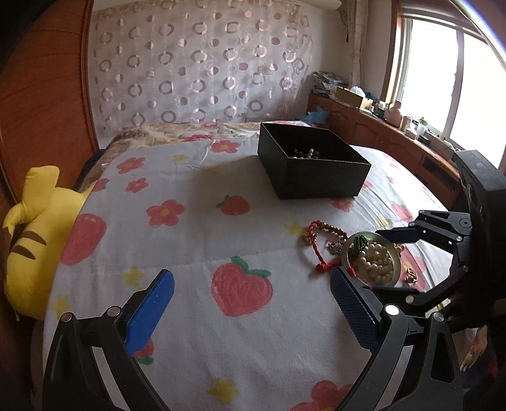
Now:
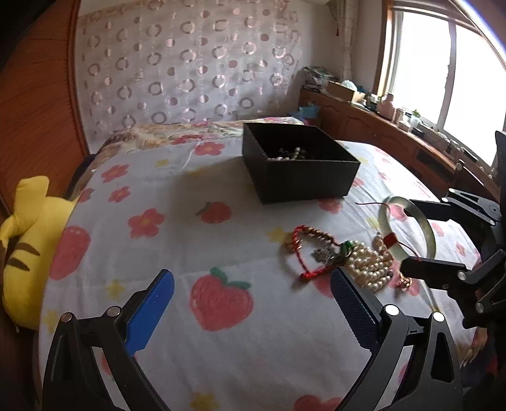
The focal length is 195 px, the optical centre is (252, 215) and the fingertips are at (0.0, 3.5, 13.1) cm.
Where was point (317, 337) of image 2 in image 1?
[333, 324]
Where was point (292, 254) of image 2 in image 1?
[309, 246]
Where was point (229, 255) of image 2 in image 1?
[249, 245]
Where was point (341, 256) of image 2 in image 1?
[354, 250]
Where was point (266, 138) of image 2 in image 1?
[282, 138]
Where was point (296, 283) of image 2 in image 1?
[313, 272]
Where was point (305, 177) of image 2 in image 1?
[321, 176]
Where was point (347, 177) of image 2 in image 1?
[359, 178]
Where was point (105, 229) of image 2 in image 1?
[122, 217]
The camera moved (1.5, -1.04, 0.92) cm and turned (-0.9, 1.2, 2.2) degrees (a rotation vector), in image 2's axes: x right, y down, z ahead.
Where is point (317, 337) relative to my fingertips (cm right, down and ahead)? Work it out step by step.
Same point in image 1: (333, 324)
Lens distortion: too large to triangulate
Estimated depth ≈ 11.9 cm
Right of the camera ≈ 4.9 cm
Down from the camera ≈ 9.2 cm
From the fingertips = (right, down, depth) − fingertips = (4.9, 9.2, 11.9) − (0.0, 3.5, 13.1) = (4.9, 5.7, -1.2) cm
Would closing now pinch that exact spot? no
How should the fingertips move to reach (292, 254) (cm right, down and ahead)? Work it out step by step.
Same point in image 1: (309, 246)
Lens distortion: small
Without the rotation = (309, 246) rotated by (0.9, -1.2, -2.2) degrees = (306, 241)
Shift in x = 306 − 292 = 14 px
Pixels from centre = 306 − 252 = 54 px
Depth = (focal length × move right − pixels from centre × move ahead) / shift = (195 × 1.5 − 54 × 0.92) / 14 = (292.5 − 49.68) / 14 = 242.82 / 14 = 17.3 cm
Right of the camera ≈ 3.7 cm
Down from the camera ≈ 3.6 cm
From the fingertips = (right, down, depth) − fingertips = (3.7, 3.6, 17.3) − (0.0, 3.5, 13.1) = (3.7, 0.1, 4.2) cm
Would closing now pinch that exact spot? no
